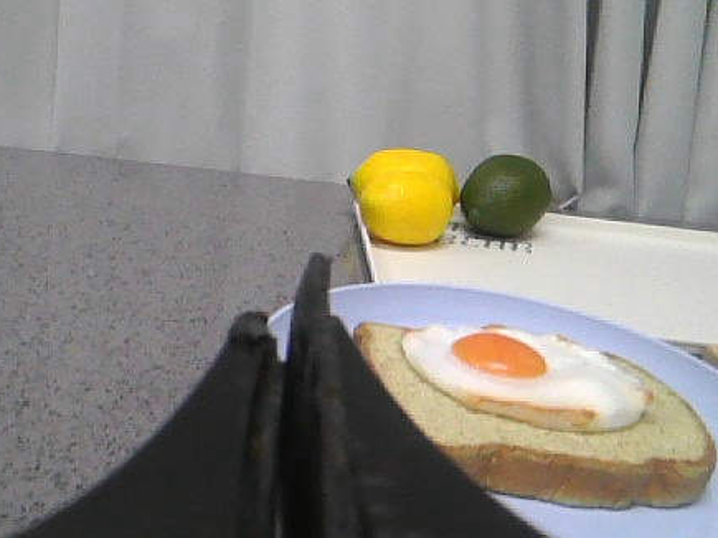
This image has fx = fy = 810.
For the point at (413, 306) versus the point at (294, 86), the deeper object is the point at (294, 86).
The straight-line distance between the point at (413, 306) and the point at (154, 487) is 15.0 inches.
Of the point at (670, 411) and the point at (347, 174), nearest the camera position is the point at (670, 411).
